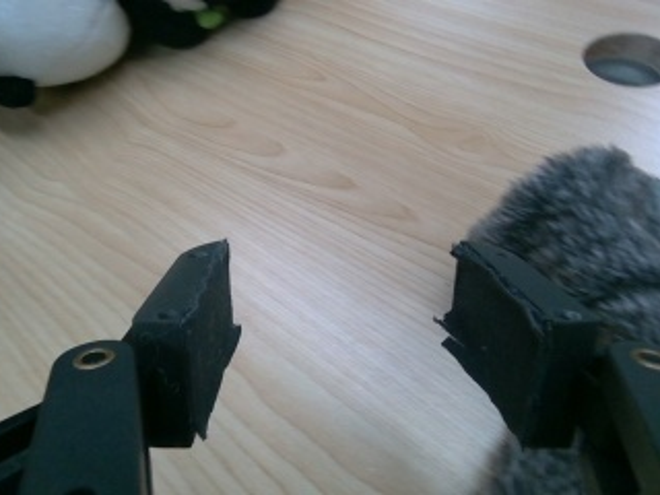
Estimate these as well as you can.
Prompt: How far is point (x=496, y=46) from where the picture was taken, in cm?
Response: 28.7

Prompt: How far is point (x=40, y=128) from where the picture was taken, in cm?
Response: 29.5

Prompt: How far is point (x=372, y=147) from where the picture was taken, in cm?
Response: 25.3

